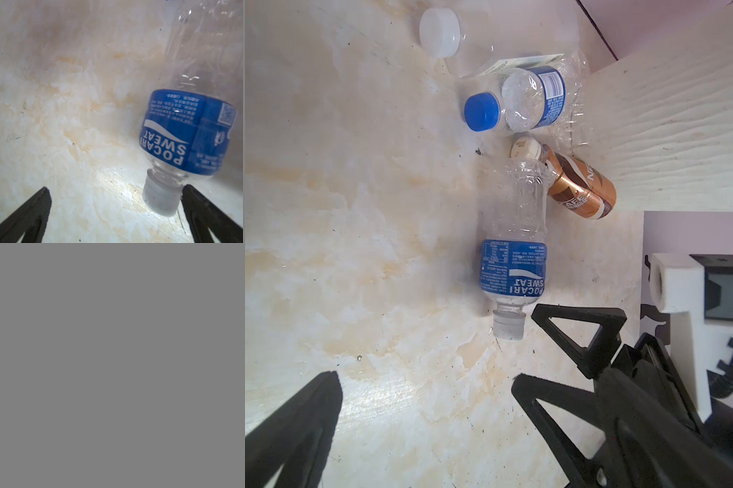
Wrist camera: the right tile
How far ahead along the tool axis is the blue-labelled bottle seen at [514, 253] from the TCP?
15.2 centimeters
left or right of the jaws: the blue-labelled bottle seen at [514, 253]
Right
